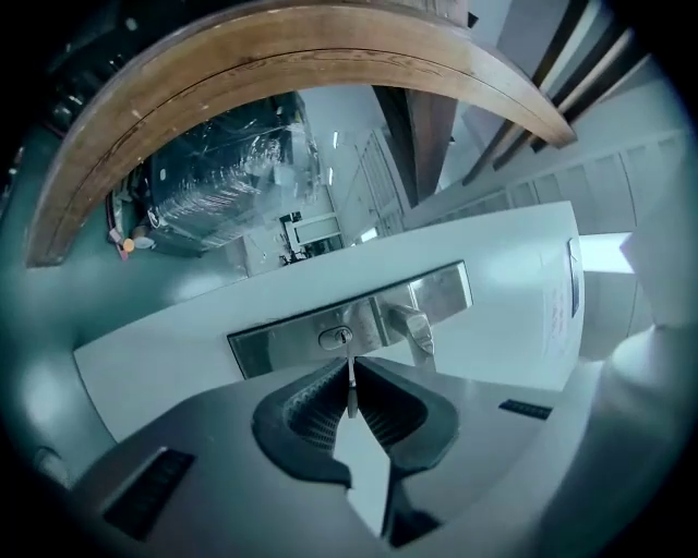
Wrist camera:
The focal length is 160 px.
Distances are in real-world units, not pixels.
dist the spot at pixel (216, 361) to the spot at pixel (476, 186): 1.920 meters.
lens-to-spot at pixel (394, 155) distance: 2.075 meters.
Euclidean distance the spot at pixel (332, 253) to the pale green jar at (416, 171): Pale green jar not visible.
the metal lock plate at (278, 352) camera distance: 0.176 meters.
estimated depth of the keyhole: 0.186 meters.
